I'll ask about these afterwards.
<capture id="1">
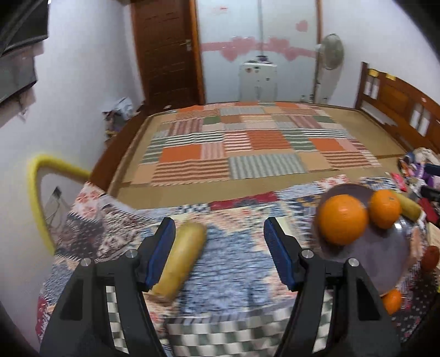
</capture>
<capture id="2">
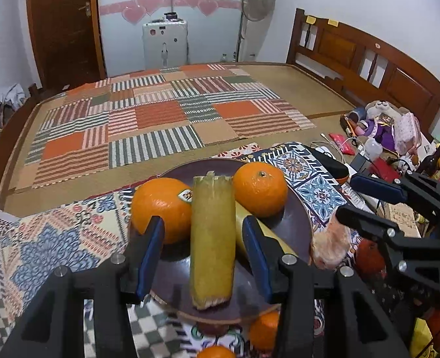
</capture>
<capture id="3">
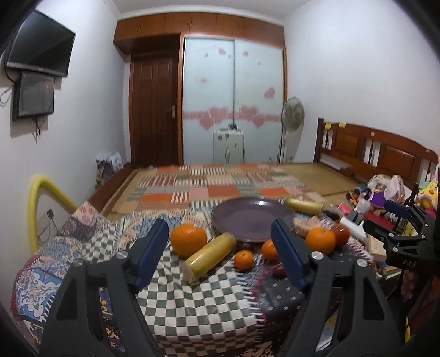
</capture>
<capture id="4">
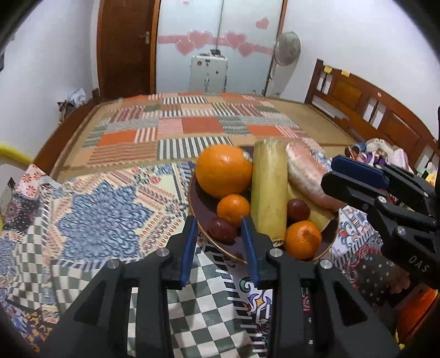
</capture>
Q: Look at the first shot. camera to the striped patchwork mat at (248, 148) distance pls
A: 69.5 cm
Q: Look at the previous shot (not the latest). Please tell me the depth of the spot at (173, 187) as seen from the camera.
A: 104.6 cm
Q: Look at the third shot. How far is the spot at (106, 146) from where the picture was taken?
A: 185.1 cm
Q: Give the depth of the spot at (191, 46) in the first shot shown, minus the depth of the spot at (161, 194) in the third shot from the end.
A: 166.1 cm
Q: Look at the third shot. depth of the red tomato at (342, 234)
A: 26.1 cm
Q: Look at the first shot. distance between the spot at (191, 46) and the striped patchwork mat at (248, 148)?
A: 212.9 cm
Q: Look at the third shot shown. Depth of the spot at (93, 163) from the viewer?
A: 152.8 cm
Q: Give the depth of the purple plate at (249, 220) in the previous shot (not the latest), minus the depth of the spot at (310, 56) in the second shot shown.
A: -84.0 cm
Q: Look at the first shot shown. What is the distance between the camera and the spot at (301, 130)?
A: 81.1 cm
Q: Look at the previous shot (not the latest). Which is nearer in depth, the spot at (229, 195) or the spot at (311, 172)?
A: The spot at (229, 195)
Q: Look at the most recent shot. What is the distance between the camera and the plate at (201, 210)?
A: 17.5 cm
